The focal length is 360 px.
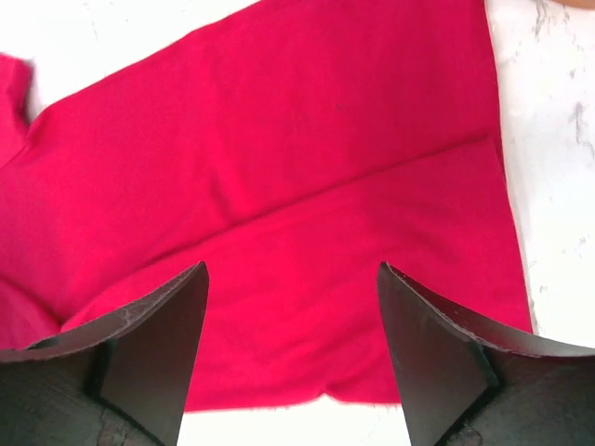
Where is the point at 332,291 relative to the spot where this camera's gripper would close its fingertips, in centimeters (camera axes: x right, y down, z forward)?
(2.7, 2.6, 10.5)

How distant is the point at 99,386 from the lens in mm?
69

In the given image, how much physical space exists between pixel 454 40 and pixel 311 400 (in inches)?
10.23

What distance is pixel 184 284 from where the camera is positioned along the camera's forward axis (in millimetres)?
121

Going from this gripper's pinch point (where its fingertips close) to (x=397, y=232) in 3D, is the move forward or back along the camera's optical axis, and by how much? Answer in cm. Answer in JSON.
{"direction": "forward", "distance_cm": 8.5}

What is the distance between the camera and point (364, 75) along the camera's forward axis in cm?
23.0

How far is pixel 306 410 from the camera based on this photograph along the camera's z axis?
0.910 ft

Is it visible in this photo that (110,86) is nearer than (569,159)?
No

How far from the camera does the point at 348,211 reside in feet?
0.80

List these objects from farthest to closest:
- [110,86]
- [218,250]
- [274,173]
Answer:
[110,86] → [218,250] → [274,173]

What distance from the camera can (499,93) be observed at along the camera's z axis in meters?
0.20

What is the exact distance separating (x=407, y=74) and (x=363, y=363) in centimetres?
19.2

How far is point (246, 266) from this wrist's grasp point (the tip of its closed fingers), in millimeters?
133

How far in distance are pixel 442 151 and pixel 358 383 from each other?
166mm

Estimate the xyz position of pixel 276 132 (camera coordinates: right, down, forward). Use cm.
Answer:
(-1.3, -6.4, 25.6)

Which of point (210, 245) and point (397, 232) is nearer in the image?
point (397, 232)

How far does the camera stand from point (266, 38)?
250 mm

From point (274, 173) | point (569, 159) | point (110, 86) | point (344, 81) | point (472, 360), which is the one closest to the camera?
point (472, 360)

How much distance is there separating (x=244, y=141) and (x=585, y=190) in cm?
21.2

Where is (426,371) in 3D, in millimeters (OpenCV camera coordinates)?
(35, 39, 96)

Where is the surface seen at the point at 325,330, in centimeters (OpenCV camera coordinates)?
(2.1, 7.6, 25.9)

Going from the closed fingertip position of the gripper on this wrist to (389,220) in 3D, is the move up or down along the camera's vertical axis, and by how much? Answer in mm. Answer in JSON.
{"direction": "up", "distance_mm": 23}

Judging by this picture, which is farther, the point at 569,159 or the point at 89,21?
the point at 89,21

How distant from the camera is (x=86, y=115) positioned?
31.9cm

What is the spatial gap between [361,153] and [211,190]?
4.66 inches

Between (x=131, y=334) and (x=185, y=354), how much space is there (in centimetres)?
4.2

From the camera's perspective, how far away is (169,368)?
0.346 feet
